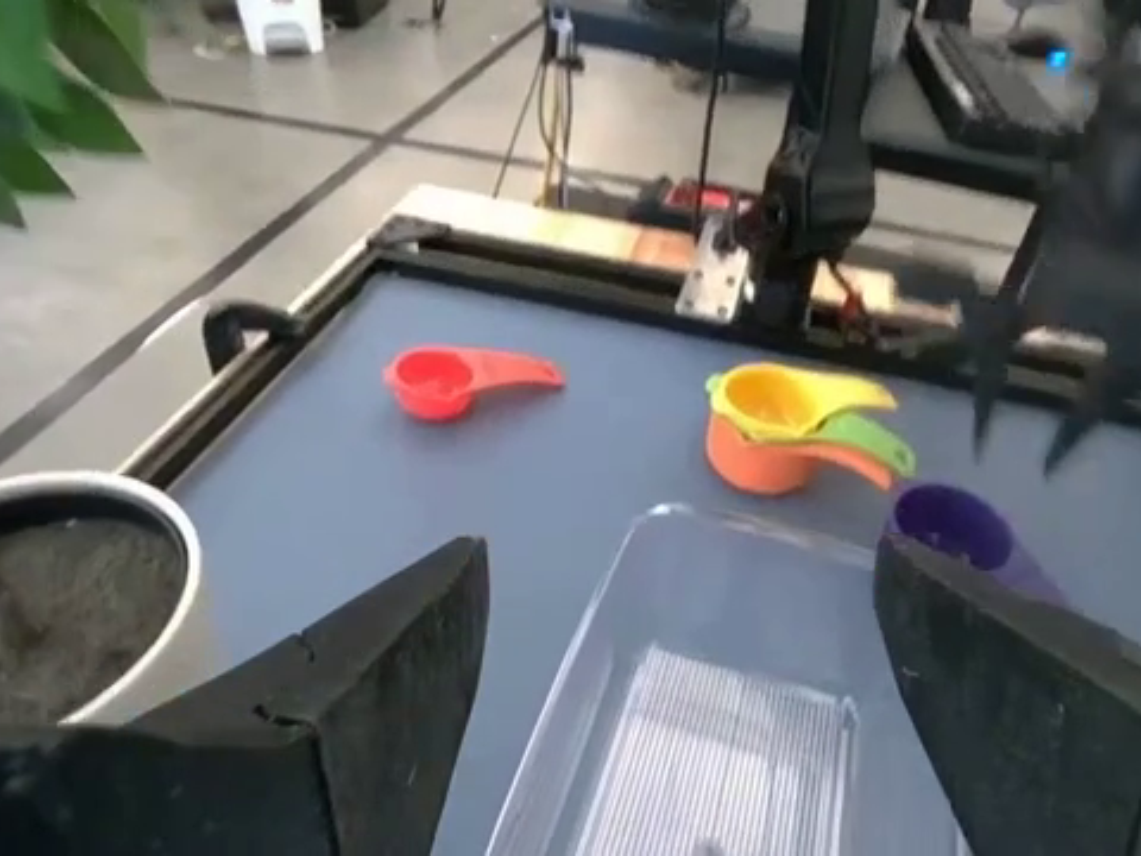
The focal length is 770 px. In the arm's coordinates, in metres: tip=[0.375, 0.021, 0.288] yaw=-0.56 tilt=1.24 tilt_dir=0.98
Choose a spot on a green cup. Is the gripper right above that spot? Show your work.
Green cup: pixel (871, 441)
Where the gripper would land: below the image
Gap right in the image ≈ 0.173 m
Gap up in the image ≈ 0.309 m
Image right, in the arm's axes = (cos(yaw), sin(yaw)) = (cos(-0.56), sin(-0.56)) = (0.847, -0.531)
Image up, in the arm's axes = (-sin(yaw), cos(yaw)) = (0.531, 0.847)
Move = gap right · image right + gap up · image up = 0.173 · (0.847, -0.531) + 0.309 · (0.531, 0.847) = (0.311, 0.170) m
New position = tip + move = (0.375, 0.021) + (0.311, 0.170) = (0.686, 0.191) m
Length of the move = √(0.311² + 0.170²) = 0.354 m
Lined up (within 0.02 m)? 0.354 ≥ 0.02, so no
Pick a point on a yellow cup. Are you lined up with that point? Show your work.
Yellow cup: pixel (780, 395)
Where the gripper would land: below the image
Gap right in the image ≈ 0.119 m
Gap up in the image ≈ 0.345 m
Image right, in the arm's axes = (cos(yaw), sin(yaw)) = (cos(-0.56), sin(-0.56)) = (0.847, -0.531)
Image up, in the arm's axes = (-sin(yaw), cos(yaw)) = (0.531, 0.847)
Move = gap right · image right + gap up · image up = 0.119 · (0.847, -0.531) + 0.345 · (0.531, 0.847) = (0.284, 0.229) m
New position = tip + move = (0.375, 0.021) + (0.284, 0.229) = (0.659, 0.250) m
Length of the move = √(0.284² + 0.229²) = 0.365 m
Lined up (within 0.02 m)? 0.365 ≥ 0.02, so no
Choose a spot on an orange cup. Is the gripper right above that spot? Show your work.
Orange cup: pixel (764, 452)
Where the gripper would land: below the image
Gap right in the image ≈ 0.106 m
Gap up in the image ≈ 0.307 m
Image right, in the arm's axes = (cos(yaw), sin(yaw)) = (cos(-0.56), sin(-0.56)) = (0.847, -0.531)
Image up, in the arm's axes = (-sin(yaw), cos(yaw)) = (0.531, 0.847)
Move = gap right · image right + gap up · image up = 0.106 · (0.847, -0.531) + 0.307 · (0.531, 0.847) = (0.253, 0.204) m
New position = tip + move = (0.375, 0.021) + (0.253, 0.204) = (0.628, 0.225) m
Length of the move = √(0.253² + 0.204²) = 0.325 m
Lined up (within 0.02 m)? 0.325 ≥ 0.02, so no
